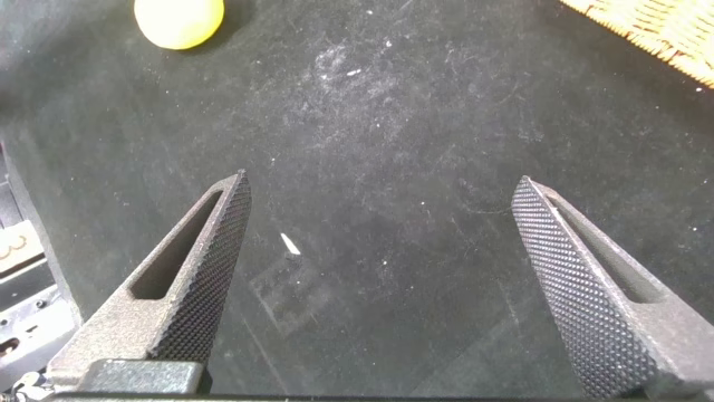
3D dist the point at (329, 93) to the point at (523, 69) - 15 cm
the point at (261, 255) depth from viewpoint - 28 cm
line length the point at (261, 255) to the point at (75, 207) - 22 cm
range to the point at (329, 93) - 30 cm
dist the point at (668, 173) to the point at (678, 280) - 6 cm
range to the point at (668, 173) - 22 cm
the point at (509, 171) camera depth - 25 cm
